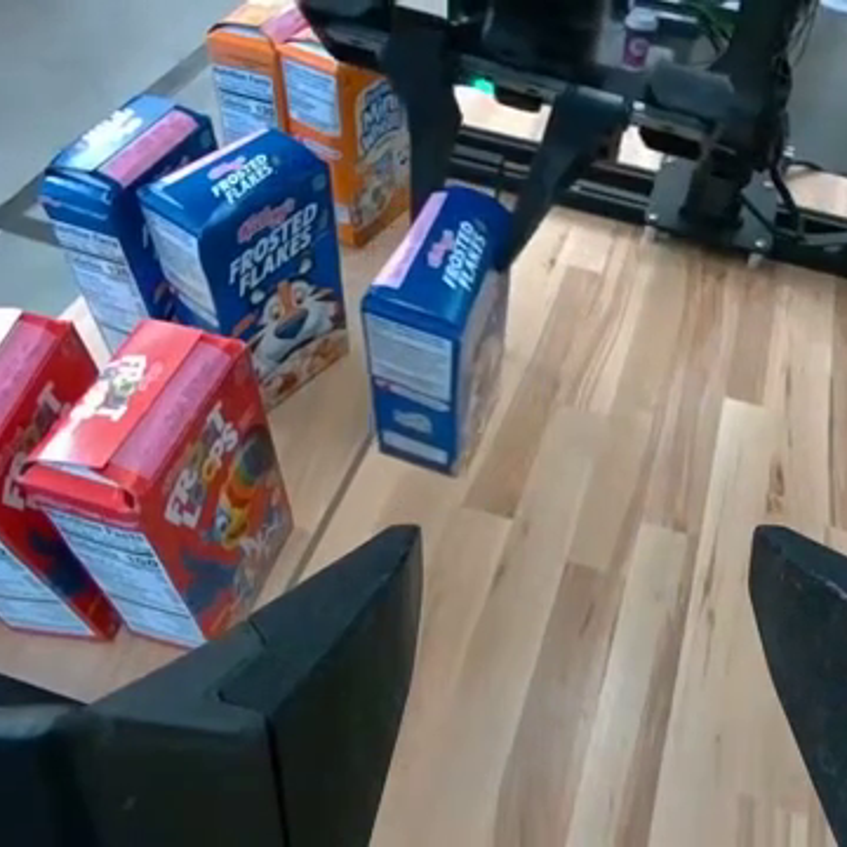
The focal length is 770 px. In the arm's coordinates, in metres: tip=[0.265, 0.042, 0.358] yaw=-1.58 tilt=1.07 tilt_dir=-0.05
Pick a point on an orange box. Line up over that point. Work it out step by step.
Orange box: pixel (347, 118)
Spot straight below the gripper: below the picture
Offset right in the picture: about -0.101 m
Offset up in the picture: about 0.349 m
Picture right, in the arm's axes = (cos(yaw), sin(yaw)) = (cos(-1.58), sin(-1.58)) = (-0.009, -1.000)
Picture up, in the arm's axes = (-sin(yaw), cos(yaw)) = (1.000, -0.009)
Move = offset right * picture right + offset up * picture up = -0.101 * (-0.009, -1.000) + 0.349 * (1.000, -0.009) = (0.350, 0.098) m
Goal = tip + move = (0.265, 0.042) + (0.350, 0.098) = (0.615, 0.140) m
Length of the move = sqrt(0.350^2 + 0.098^2) = 0.363 m
Lined up before moving (within 0.02 m)? 0.363 >= 0.02, so no
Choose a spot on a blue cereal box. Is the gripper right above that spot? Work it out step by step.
Blue cereal box: pixel (436, 297)
Spot straight below the gripper: below the picture
Offset right in the picture: about -0.038 m
Offset up in the picture: about 0.172 m
Picture right, in the arm's axes = (cos(yaw), sin(yaw)) = (cos(-1.58), sin(-1.58)) = (-0.009, -1.000)
Picture up, in the arm's axes = (-sin(yaw), cos(yaw)) = (1.000, -0.009)
Move = offset right * picture right + offset up * picture up = -0.038 * (-0.009, -1.000) + 0.172 * (1.000, -0.009) = (0.172, 0.036) m
Goal = tip + move = (0.265, 0.042) + (0.172, 0.036) = (0.437, 0.078) m
Length of the move = sqrt(0.172^2 + 0.036^2) = 0.176 m
Lined up (within 0.02 m)? 0.176 >= 0.02, so no
